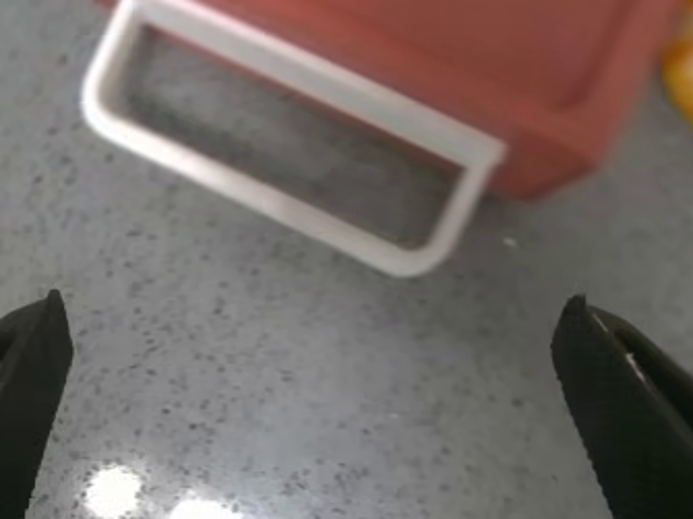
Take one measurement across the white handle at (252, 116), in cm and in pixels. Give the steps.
True size ~ 14.9 cm
Opposite edges: (101, 46), (468, 218)
Apparent size = sqrt((468 - 101)**2 + (218 - 46)**2) = 405 px
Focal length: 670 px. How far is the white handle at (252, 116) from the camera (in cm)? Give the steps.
Distance = focal length * true size / apparent size = 670 * 14.9 / 405 = 24.6 cm
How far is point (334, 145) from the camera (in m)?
0.288
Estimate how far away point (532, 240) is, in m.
0.283
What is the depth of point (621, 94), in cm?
20.4
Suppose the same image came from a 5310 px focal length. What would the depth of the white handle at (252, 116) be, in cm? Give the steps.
Distance = focal length * true size / apparent size = 5310 * 14.9 / 405 = 195.4 cm
